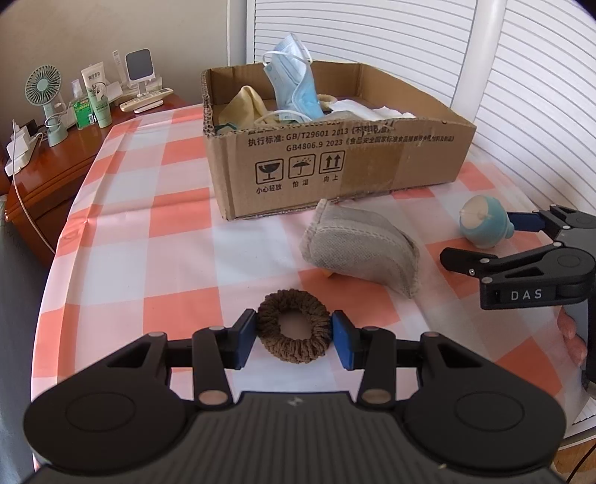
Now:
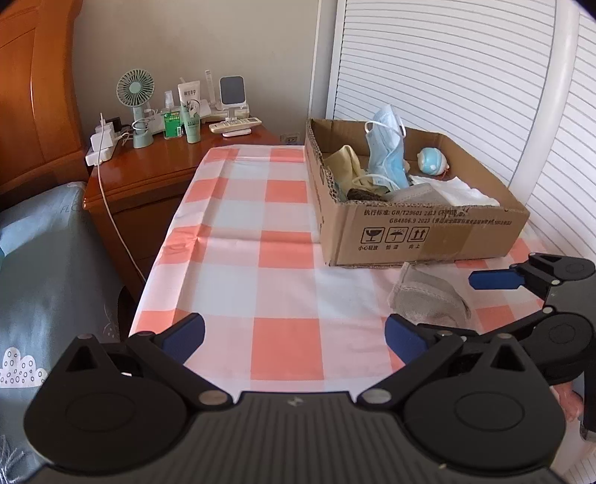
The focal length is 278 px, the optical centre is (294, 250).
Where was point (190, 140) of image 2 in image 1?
[101, 125]
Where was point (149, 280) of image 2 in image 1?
[48, 279]
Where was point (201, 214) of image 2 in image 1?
[93, 194]
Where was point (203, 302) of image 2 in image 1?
[92, 291]
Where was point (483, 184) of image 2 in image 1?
[416, 106]
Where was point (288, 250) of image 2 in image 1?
[181, 212]
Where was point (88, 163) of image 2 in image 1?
[8, 173]
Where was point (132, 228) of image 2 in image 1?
[56, 229]
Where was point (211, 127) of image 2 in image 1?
[122, 106]
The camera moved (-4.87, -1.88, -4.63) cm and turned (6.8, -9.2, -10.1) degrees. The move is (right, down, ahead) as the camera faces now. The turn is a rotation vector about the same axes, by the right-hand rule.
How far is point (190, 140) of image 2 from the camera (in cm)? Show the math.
In image 1: (101, 125)
Lens distortion: too large to triangulate
Estimated depth ≈ 61.3 cm
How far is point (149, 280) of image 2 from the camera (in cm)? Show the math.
In image 1: (48, 279)
Lens distortion: too large to triangulate
Estimated depth ≈ 25.3 cm
